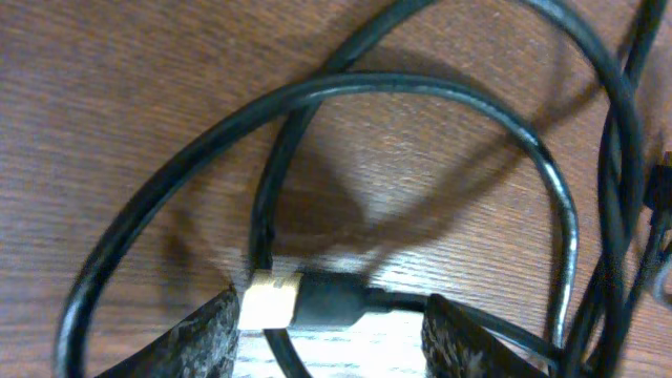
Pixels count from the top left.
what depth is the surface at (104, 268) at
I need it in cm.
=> 8.2cm.
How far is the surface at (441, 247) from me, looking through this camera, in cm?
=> 12.1cm.
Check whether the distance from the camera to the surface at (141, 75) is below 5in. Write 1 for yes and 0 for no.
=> 1
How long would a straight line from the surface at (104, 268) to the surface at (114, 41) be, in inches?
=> 2.1in.
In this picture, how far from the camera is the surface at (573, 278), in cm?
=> 15.0cm.
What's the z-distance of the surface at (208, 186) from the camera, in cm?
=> 8.7cm.
